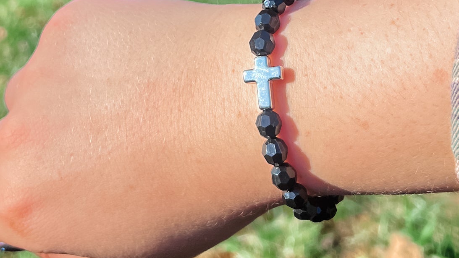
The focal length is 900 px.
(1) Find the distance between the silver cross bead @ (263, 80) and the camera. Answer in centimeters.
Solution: 25.9 centimeters
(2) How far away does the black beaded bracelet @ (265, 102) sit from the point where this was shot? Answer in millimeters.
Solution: 257 millimeters
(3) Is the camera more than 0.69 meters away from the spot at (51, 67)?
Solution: no
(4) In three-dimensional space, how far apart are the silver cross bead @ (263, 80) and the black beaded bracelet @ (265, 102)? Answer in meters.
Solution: 0.007 meters
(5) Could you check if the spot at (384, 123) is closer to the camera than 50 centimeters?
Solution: yes
